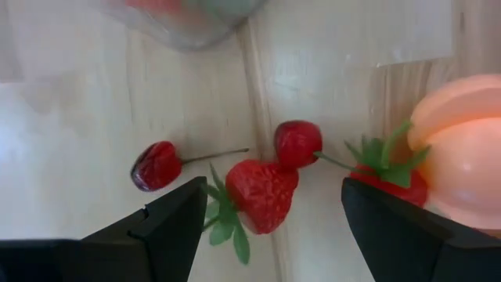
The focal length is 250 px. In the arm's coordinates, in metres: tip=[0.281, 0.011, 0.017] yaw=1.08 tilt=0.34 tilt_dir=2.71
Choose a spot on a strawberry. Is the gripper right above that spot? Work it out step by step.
Strawberry: at (262, 194)
Going straight down, the gripper lands at: (276, 188)
Offset right in the image: about -0.006 m
Offset up in the image: about -0.002 m
Image right, in the arm's axes = (cos(yaw), sin(yaw)) = (cos(1.08), sin(1.08)) = (0.471, 0.882)
Image up, in the arm's axes = (-sin(yaw), cos(yaw)) = (-0.882, 0.471)
Move = offset right * image right + offset up * image up = -0.006 * (0.471, 0.882) + (-0.002) * (-0.882, 0.471) = (-0.001, -0.006) m
Target = tip + move = (0.281, 0.011) + (-0.001, -0.006) = (0.280, 0.005) m
Distance to move = sqrt((-0.001)^2 + (-0.006)^2) = 0.006 m
Lined up (within 0.02 m)? 0.006 < 0.02, so yes
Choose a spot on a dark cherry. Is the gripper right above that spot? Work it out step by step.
Dark cherry: at (157, 165)
Going straight down, the gripper lands at: (276, 188)
Offset right in the image: about -0.052 m
Offset up in the image: about 0.010 m
Image right, in the arm's axes = (cos(yaw), sin(yaw)) = (cos(1.08), sin(1.08)) = (0.471, 0.882)
Image up, in the arm's axes = (-sin(yaw), cos(yaw)) = (-0.882, 0.471)
Move = offset right * image right + offset up * image up = -0.052 * (0.471, 0.882) + 0.010 * (-0.882, 0.471) = (-0.033, -0.041) m
Target = tip + move = (0.281, 0.011) + (-0.033, -0.041) = (0.248, -0.030) m
Distance to move = sqrt((-0.033)^2 + (-0.041)^2) = 0.053 m
Lined up (within 0.02 m)? 0.053 >= 0.02, so no
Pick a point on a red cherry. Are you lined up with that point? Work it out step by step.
Red cherry: at (297, 142)
Going straight down, the gripper lands at: (276, 188)
Offset right in the image: about 0.010 m
Offset up in the image: about 0.020 m
Image right, in the arm's axes = (cos(yaw), sin(yaw)) = (cos(1.08), sin(1.08)) = (0.471, 0.882)
Image up, in the arm's axes = (-sin(yaw), cos(yaw)) = (-0.882, 0.471)
Move = offset right * image right + offset up * image up = 0.010 * (0.471, 0.882) + 0.020 * (-0.882, 0.471) = (-0.013, 0.018) m
Target = tip + move = (0.281, 0.011) + (-0.013, 0.018) = (0.268, 0.029) m
Distance to move = sqrt((-0.013)^2 + 0.018^2) = 0.022 m
Lined up (within 0.02 m)? 0.022 >= 0.02, so no
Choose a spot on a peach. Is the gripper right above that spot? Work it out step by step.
Peach: at (462, 149)
Going straight down, the gripper lands at: (276, 188)
Offset right in the image: about 0.069 m
Offset up in the image: about 0.018 m
Image right, in the arm's axes = (cos(yaw), sin(yaw)) = (cos(1.08), sin(1.08)) = (0.471, 0.882)
Image up, in the arm's axes = (-sin(yaw), cos(yaw)) = (-0.882, 0.471)
Move = offset right * image right + offset up * image up = 0.069 * (0.471, 0.882) + 0.018 * (-0.882, 0.471) = (0.017, 0.069) m
Target = tip + move = (0.281, 0.011) + (0.017, 0.069) = (0.298, 0.080) m
Distance to move = sqrt(0.017^2 + 0.069^2) = 0.071 m
Lined up (within 0.02 m)? 0.071 >= 0.02, so no
